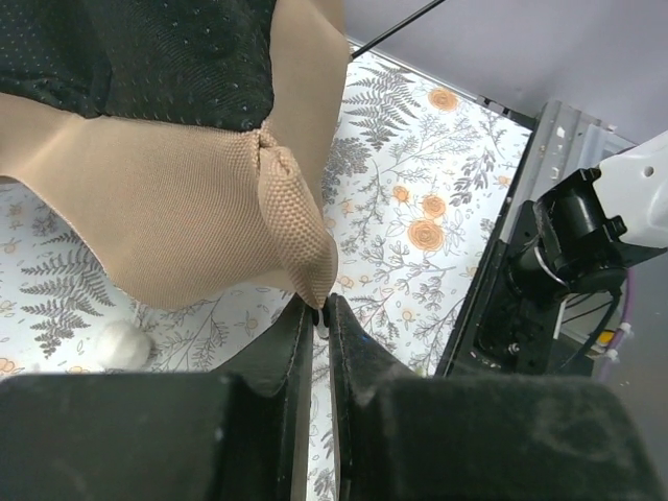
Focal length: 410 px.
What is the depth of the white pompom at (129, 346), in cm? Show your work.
Physical size ~ 4.1 cm
Edge pixels: (98, 342), (149, 349)
Size in pixels = sqrt((149 - 98)**2 + (349 - 342)**2) = 51 px
Distance = focal length * physical size / size in pixels = 410 * 4.1 / 51 = 33.0 cm
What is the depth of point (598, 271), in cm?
30.9
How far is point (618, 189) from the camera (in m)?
0.286
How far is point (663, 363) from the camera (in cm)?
41.6
